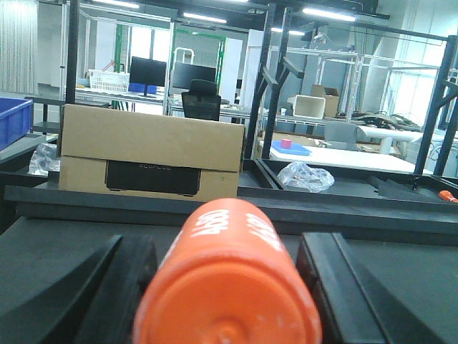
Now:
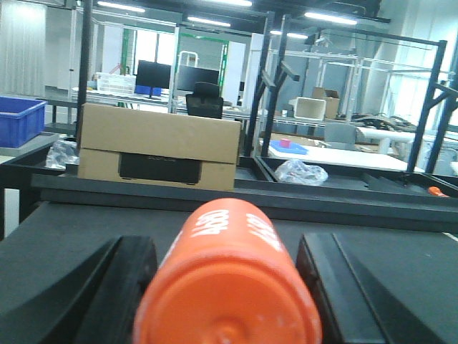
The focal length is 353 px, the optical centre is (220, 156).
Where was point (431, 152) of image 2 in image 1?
[439, 152]
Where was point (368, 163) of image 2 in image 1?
[374, 164]
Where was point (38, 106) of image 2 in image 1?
[22, 105]
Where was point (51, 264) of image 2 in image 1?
[22, 298]
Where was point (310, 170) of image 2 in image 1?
[315, 173]
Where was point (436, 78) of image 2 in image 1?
[446, 75]
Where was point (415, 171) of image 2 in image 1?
[424, 173]
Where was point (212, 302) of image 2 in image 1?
moved
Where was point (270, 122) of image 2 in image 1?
[272, 122]
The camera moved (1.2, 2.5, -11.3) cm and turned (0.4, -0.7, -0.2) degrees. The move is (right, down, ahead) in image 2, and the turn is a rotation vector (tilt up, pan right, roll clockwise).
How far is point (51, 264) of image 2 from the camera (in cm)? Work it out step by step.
Same point in image 1: (22, 298)
Lens distortion: small
Corrected for the turn = (22, 298) rotated by (-0.4, 0.7, 0.2) degrees = (27, 299)
Disparity in y = 299 - 264 = 35 px
Pixels from centre = 299 - 156 = 143 px
Depth = (focal length * move down - pixels from centre * move ahead) / disparity = (353 * 2.5 - 143 * (-11.3)) / 35 = (882.5 - (-1615.9)) / 35 = 2498.4 / 35 = 71.4 cm
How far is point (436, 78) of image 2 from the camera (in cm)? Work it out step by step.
Same point in image 1: (446, 75)
Lens distortion: small
Corrected for the turn = (446, 75) rotated by (-0.4, 0.7, 0.2) degrees = (452, 78)
Disparity in x = 452 - 436 = 16 px
Pixels from centre = 452 - 220 = 232 px
Depth = (focal length * move right - pixels from centre * move ahead) / disparity = (353 * 1.2 - 232 * (-11.3)) / 16 = (423.6 - (-2621.6)) / 16 = 3045.2 / 16 = 190.3 cm
